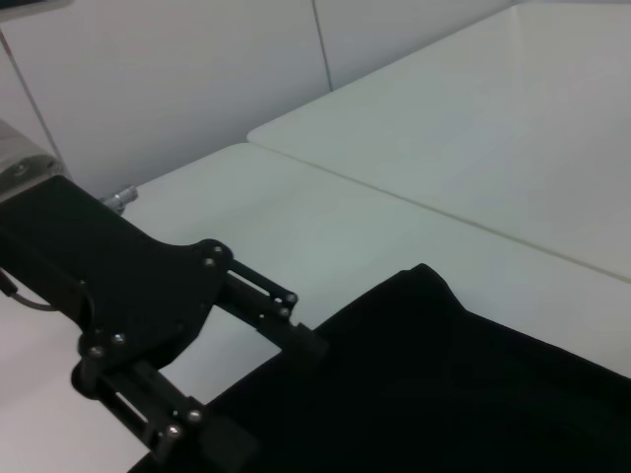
Operator: whether the surface at column 386, row 219 is farther from the viewer than the surface at column 609, row 330
Answer yes or no.
Robot: yes
Operator: whether the surface at column 16, row 101 is farther from the viewer than the surface at column 553, row 329
Answer yes or no.
Robot: yes
Operator: whether the surface at column 340, row 322 is farther from the viewer than the surface at column 282, row 242
Answer yes or no.
Robot: no
Operator: the depth at the surface at column 299, row 255? Roughly is fine.
Robot: 521 millimeters
